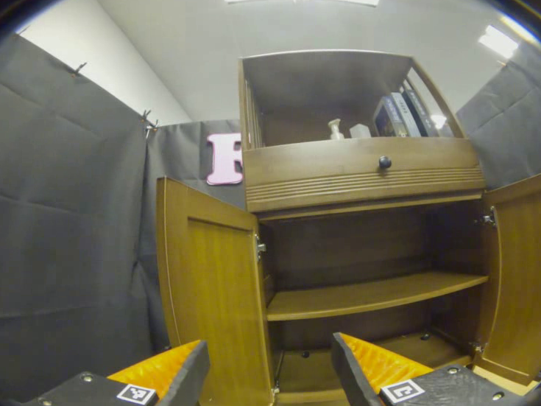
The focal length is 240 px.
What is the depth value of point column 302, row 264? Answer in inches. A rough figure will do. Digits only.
29

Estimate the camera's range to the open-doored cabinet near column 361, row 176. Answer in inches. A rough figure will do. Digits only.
18

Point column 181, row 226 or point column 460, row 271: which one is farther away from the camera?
point column 460, row 271

